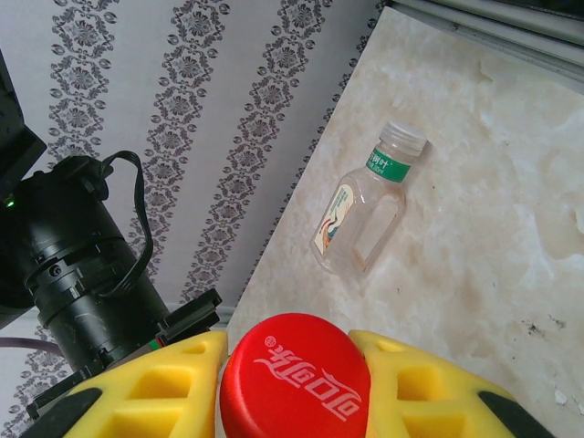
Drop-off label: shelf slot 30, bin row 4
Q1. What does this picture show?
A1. A yellow gripper holds a red-topped object over a pale marbled surface where a clear bottle lies, with a black robot arm to the left.

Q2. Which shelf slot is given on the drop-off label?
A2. The label gives shelf slot 30.

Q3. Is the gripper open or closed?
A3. Closed on a red-topped object.

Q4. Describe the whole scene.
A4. A yellow gripper holds something with a round red top marked with white lettering, above a pale marbled surface. A clear bottle with a green band near its neck lies on the surface, and a black robot arm is at the left. Behind it is a pale wall covering with dark floral stripes.

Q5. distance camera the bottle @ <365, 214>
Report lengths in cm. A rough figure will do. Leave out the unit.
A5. 36

